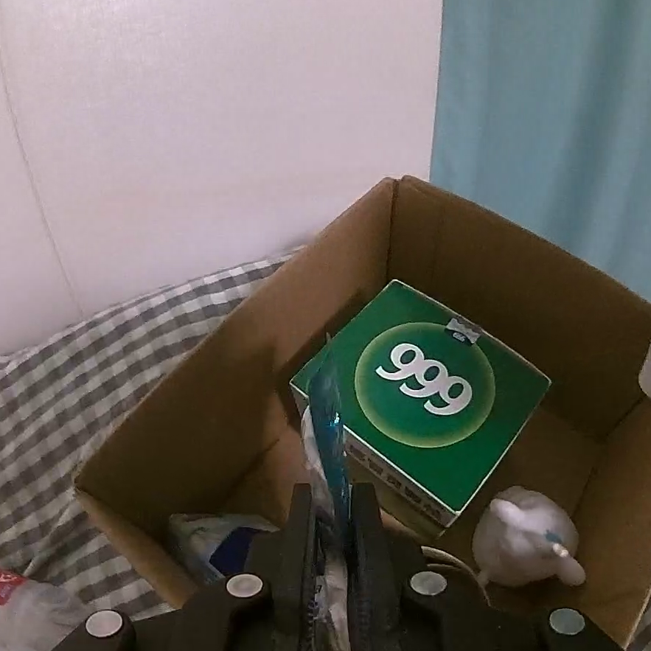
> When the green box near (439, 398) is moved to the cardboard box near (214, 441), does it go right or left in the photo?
Left.
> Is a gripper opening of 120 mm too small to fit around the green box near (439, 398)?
Nope.
